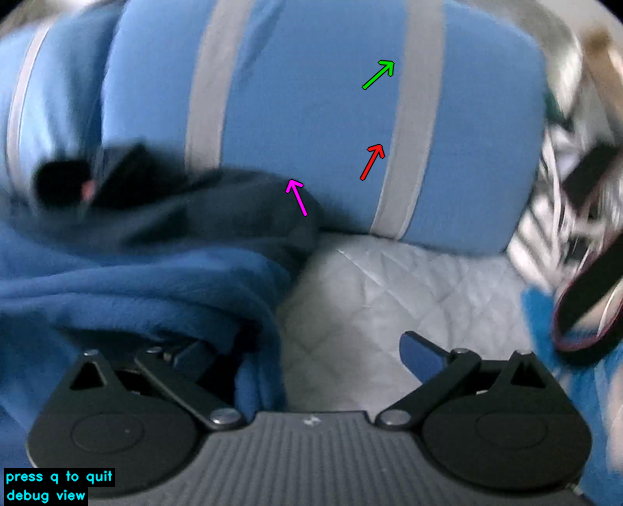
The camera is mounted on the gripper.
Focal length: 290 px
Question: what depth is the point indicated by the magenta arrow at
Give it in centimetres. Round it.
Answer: 28 centimetres.

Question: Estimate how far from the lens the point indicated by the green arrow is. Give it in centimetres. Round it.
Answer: 23 centimetres.

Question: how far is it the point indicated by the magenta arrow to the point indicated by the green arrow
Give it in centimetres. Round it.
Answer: 16 centimetres.

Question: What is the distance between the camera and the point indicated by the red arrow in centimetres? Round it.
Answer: 27 centimetres.

